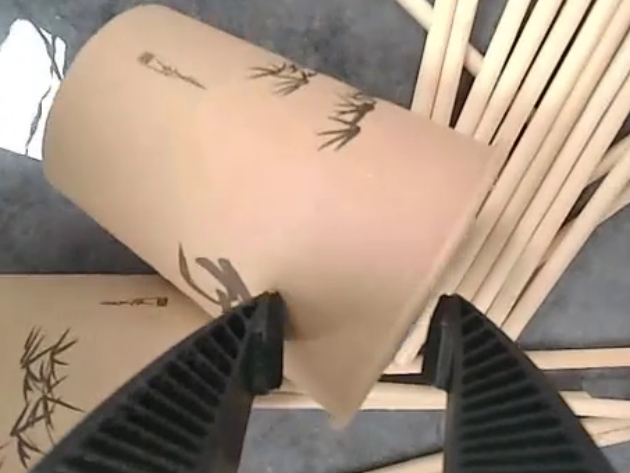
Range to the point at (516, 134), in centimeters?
17.9 centimeters
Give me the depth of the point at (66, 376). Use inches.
5.6 inches
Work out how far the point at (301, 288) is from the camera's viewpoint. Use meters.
0.129 meters
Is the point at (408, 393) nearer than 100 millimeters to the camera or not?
no
